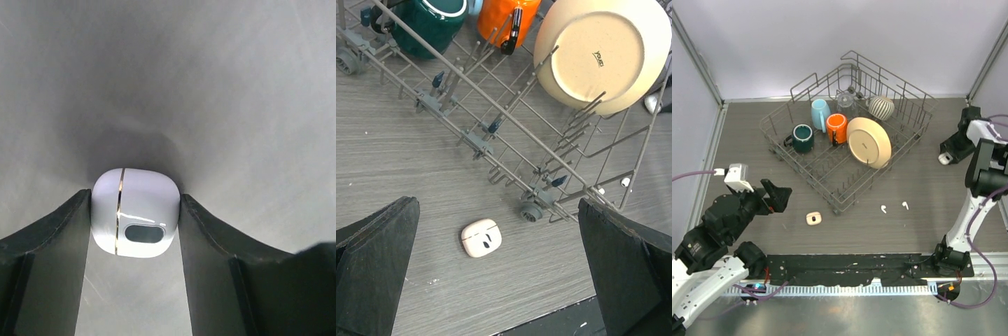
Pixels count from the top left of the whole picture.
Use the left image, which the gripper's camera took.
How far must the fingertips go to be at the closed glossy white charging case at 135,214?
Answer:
That's about 1.9 centimeters.
